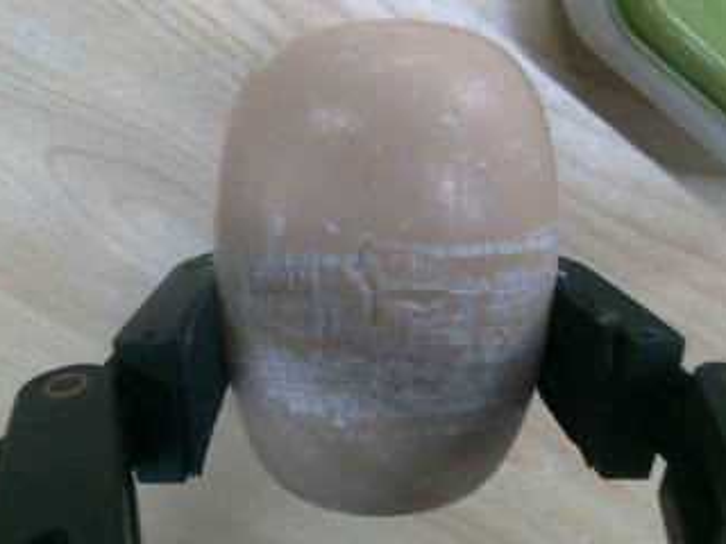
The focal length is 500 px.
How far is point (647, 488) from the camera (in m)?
0.17
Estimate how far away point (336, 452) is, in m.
0.08
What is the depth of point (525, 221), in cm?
7.1
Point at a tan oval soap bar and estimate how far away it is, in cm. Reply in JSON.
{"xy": [386, 202], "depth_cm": 6.6}
